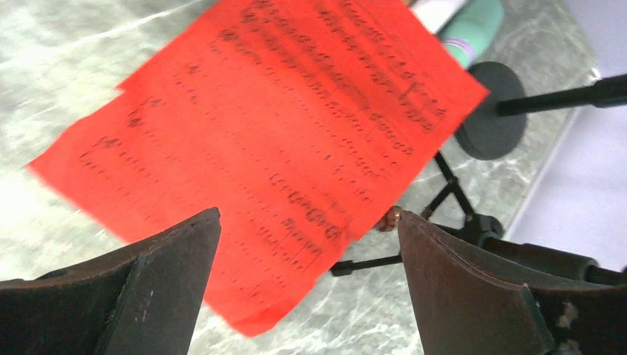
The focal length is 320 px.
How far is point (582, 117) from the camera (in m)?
0.46
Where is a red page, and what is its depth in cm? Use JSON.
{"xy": [282, 121], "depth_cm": 25.4}
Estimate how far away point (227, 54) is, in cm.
24.6
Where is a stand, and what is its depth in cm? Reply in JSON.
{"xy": [489, 134], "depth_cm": 34.8}
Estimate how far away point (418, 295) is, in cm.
11.8
